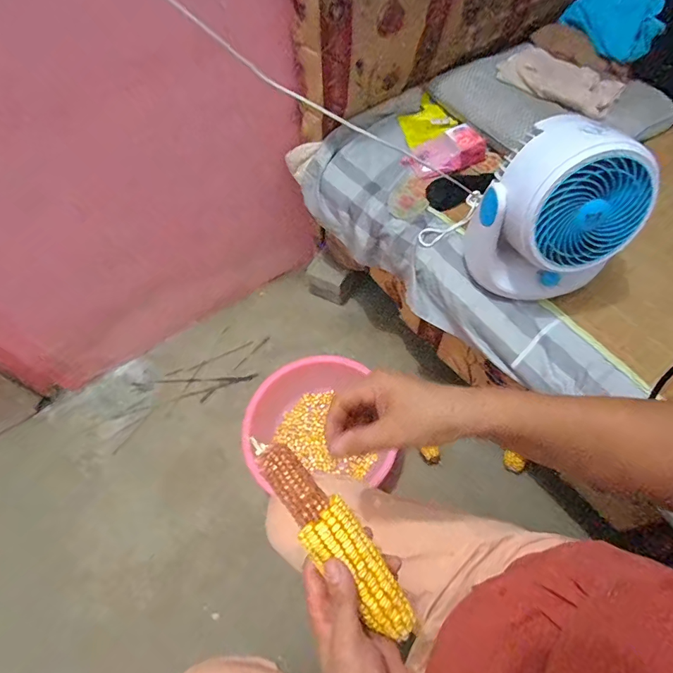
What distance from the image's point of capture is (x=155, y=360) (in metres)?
1.147

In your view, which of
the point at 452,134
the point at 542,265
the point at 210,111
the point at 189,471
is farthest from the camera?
the point at 189,471

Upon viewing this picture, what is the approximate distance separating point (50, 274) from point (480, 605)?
0.988 m

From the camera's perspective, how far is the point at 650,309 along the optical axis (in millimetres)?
684

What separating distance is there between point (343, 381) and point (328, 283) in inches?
12.03

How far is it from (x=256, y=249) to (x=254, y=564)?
0.742 meters

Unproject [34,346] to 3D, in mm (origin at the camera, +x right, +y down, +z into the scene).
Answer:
(-696, 22, 967)

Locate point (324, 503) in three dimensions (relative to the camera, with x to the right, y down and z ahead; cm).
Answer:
(-1.0, 14.1, 35.0)

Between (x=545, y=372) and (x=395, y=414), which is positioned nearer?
(x=395, y=414)

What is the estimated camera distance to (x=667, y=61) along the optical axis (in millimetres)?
849

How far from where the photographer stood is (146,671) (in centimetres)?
77.9

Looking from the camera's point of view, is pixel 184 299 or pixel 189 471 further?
pixel 184 299

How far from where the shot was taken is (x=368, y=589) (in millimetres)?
327

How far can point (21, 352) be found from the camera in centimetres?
95.2

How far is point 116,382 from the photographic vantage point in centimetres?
111.1

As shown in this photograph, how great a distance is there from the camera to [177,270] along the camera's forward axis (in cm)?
107.3

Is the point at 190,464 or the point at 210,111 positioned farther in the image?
the point at 190,464

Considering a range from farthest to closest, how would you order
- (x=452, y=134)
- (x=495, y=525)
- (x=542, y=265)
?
1. (x=452, y=134)
2. (x=542, y=265)
3. (x=495, y=525)

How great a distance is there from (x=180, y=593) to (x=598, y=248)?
97.9 centimetres

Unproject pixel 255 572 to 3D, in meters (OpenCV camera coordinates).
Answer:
(-0.160, 0.469, 0.827)

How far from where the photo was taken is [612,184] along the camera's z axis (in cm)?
51.8

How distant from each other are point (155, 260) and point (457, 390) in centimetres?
90.5

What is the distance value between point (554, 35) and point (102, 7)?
97.9cm
